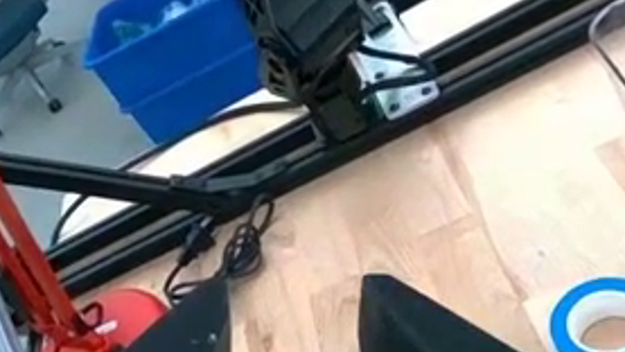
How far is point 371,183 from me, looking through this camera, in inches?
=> about 25.1 in
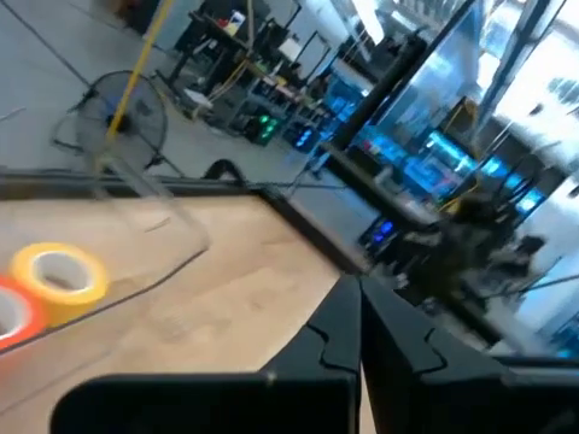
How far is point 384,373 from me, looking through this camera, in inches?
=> about 3.0 in
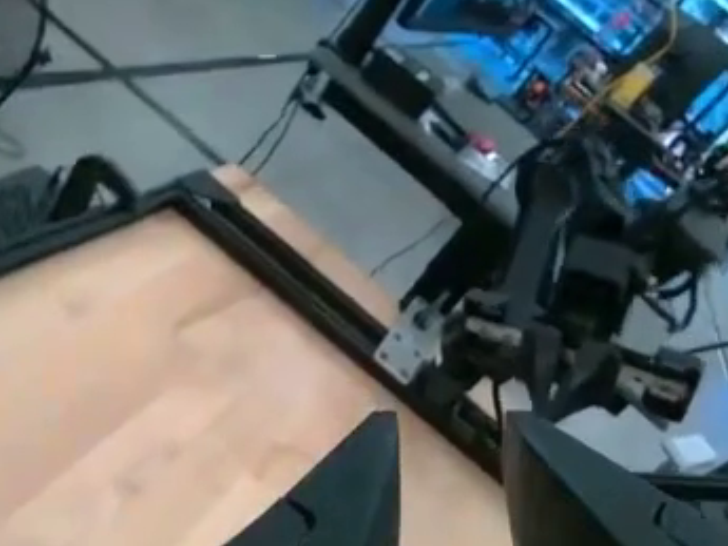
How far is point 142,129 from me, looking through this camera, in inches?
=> about 105.6 in
